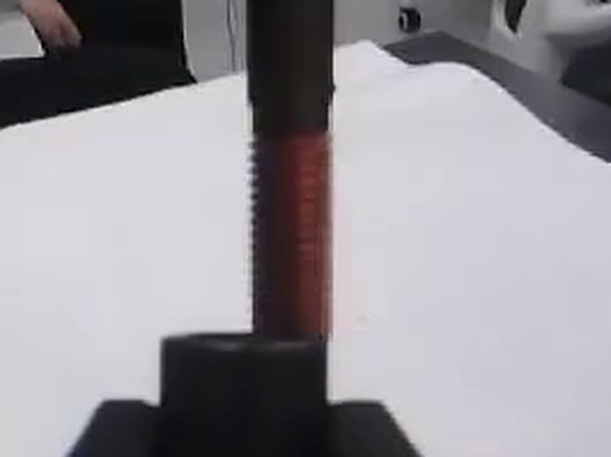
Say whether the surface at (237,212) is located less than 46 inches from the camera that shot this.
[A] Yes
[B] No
A
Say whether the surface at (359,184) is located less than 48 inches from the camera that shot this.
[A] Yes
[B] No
A
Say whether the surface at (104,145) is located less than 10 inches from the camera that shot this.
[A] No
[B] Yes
A
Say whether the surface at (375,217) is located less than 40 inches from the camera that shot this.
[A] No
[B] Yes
B
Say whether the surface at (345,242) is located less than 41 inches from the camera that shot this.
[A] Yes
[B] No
A
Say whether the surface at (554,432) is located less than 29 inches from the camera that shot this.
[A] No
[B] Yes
B
